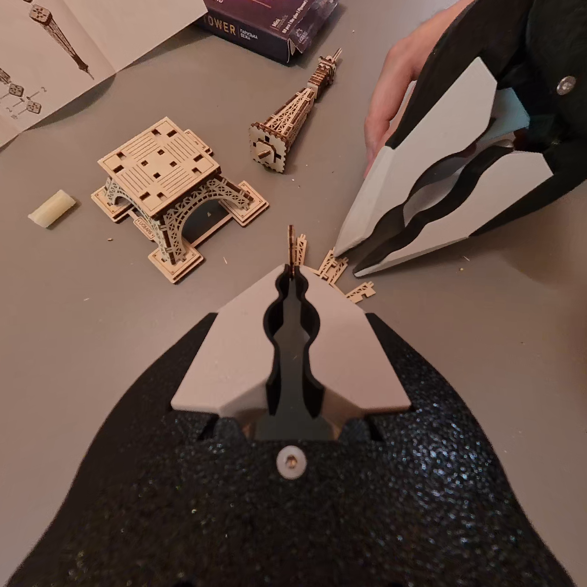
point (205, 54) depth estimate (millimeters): 202
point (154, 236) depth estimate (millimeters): 160
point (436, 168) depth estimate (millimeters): 185
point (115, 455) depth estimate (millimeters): 54
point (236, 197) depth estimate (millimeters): 157
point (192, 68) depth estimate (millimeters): 198
